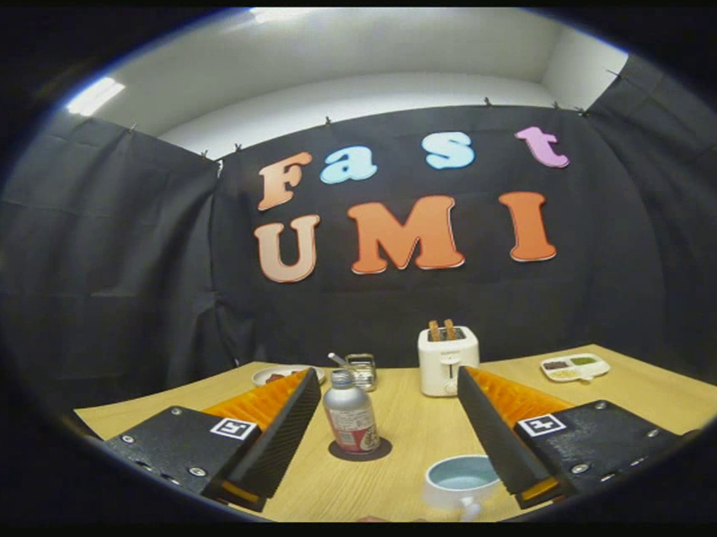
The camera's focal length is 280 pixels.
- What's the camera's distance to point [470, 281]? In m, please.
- 0.835 m
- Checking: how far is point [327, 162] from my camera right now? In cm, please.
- 108.5 cm
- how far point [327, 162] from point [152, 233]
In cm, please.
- 86.4 cm
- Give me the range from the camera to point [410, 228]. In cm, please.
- 92.7 cm
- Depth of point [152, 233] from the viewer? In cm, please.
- 98.2 cm
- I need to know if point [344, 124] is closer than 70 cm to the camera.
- nope
